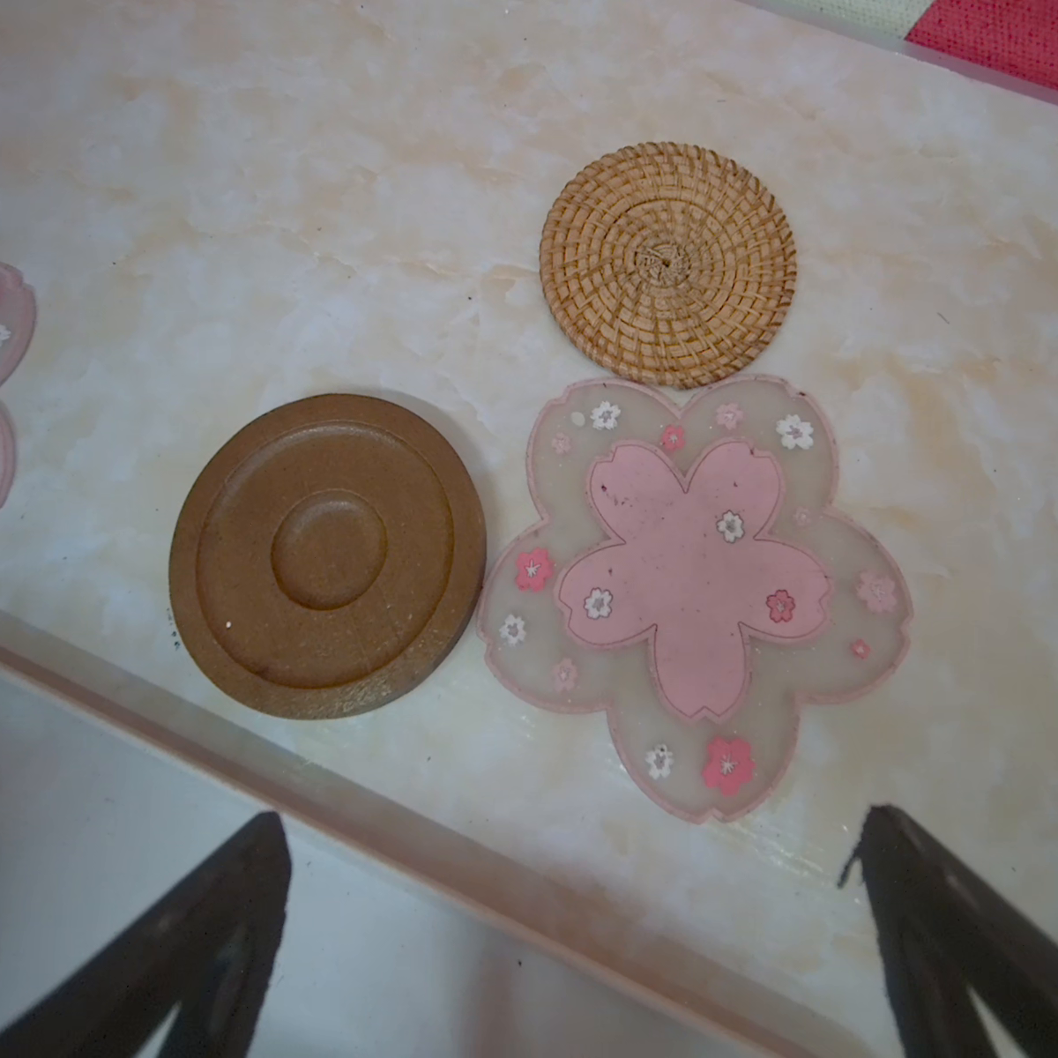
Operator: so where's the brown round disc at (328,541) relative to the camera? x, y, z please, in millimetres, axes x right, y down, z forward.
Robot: (-88, 10, 216)
